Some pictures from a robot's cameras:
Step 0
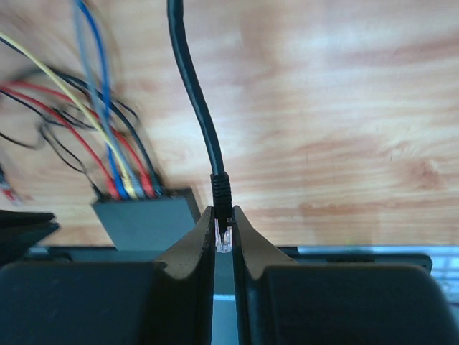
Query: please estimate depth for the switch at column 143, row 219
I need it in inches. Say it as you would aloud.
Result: sixteen inches
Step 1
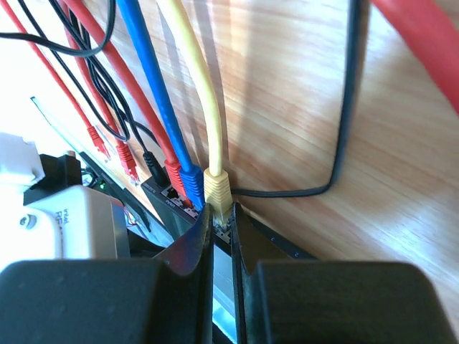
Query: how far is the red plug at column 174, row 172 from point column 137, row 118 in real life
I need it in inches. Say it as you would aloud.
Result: two inches
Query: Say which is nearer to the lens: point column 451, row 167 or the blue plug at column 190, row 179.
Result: point column 451, row 167
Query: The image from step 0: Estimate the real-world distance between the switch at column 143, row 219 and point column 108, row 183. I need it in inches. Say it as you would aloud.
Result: three inches
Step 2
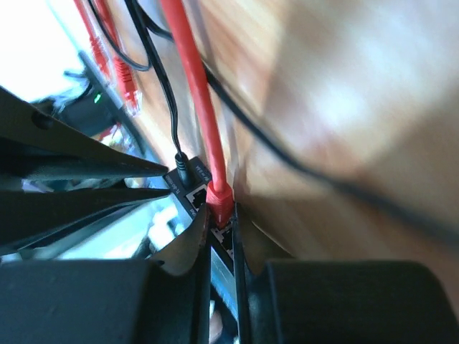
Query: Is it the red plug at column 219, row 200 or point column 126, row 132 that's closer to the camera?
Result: the red plug at column 219, row 200
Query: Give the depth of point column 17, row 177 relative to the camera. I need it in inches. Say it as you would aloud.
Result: five inches
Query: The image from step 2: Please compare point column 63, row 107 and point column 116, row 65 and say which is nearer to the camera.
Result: point column 116, row 65
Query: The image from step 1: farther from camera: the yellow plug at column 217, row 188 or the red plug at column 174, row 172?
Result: the red plug
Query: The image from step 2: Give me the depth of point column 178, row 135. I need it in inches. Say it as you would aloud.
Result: seven inches
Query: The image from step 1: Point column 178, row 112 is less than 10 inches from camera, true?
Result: yes
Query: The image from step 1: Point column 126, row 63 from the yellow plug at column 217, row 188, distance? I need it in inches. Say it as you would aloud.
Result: three inches
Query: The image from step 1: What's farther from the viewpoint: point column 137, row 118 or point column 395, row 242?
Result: point column 137, row 118
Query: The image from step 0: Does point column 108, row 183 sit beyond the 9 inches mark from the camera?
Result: yes
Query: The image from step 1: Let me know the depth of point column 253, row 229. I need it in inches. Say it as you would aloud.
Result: four inches
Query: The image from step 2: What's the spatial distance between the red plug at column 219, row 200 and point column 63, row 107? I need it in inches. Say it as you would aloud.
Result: fifteen inches
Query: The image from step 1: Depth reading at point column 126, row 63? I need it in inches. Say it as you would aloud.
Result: six inches
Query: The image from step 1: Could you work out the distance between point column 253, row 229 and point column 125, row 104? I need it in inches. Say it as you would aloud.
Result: five inches
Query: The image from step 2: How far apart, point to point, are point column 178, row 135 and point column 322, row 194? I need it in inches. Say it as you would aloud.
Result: five inches
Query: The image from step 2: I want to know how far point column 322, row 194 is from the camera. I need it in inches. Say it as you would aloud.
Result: three inches
